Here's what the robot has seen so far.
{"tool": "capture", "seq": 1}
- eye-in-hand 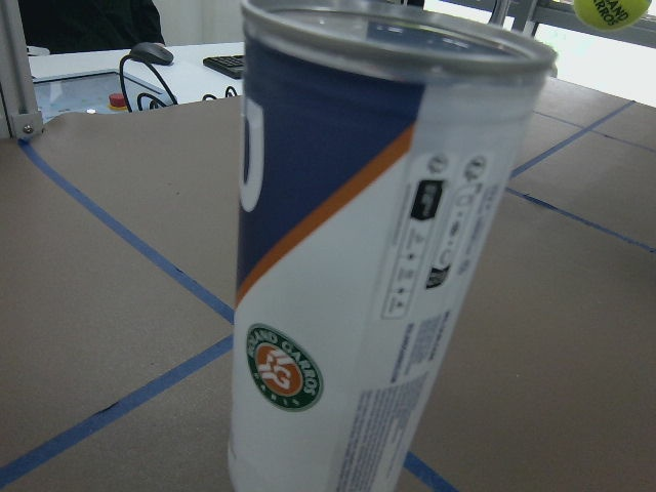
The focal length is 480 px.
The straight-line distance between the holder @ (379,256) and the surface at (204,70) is 121 centimetres.
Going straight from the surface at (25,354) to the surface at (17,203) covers 19 centimetres.
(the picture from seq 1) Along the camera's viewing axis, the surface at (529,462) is 26 centimetres out.
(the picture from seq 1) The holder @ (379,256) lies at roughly 11 centimetres from the camera.
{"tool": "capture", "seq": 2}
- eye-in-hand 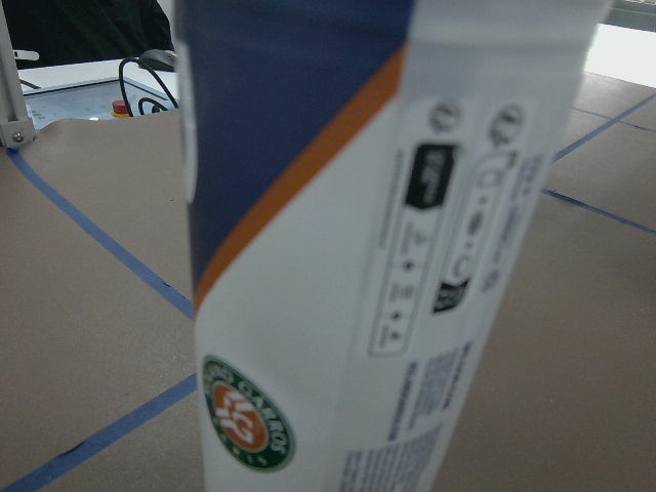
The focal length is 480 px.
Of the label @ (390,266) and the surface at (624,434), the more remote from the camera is the surface at (624,434).
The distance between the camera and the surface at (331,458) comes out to 10 centimetres.
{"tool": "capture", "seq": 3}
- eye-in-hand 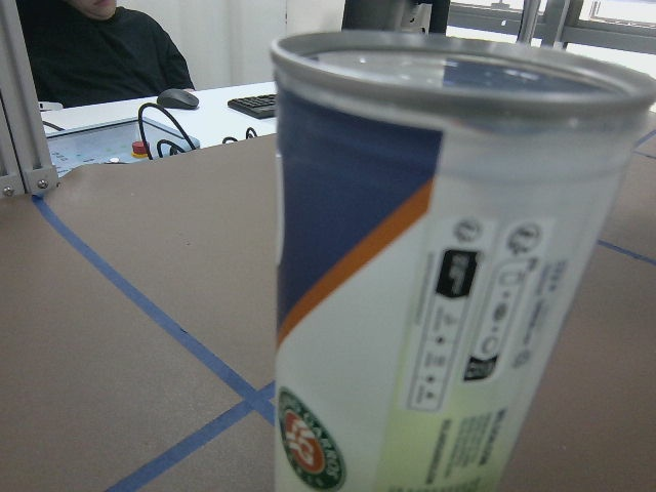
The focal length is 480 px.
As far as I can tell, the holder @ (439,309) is 13 centimetres from the camera.
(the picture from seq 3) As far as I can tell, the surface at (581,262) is 12 centimetres from the camera.
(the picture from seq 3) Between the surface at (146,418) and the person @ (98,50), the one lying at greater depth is the person @ (98,50).
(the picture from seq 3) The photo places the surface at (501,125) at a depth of 8 centimetres.
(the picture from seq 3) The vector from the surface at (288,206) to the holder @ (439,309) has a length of 5 centimetres.
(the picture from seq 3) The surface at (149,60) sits 148 centimetres from the camera.
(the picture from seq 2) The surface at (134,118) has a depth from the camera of 58 centimetres.
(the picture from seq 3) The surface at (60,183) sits 52 centimetres from the camera.
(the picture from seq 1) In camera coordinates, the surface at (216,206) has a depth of 45 centimetres.
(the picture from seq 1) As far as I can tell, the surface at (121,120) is 58 centimetres from the camera.
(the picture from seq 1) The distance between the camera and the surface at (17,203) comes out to 41 centimetres.
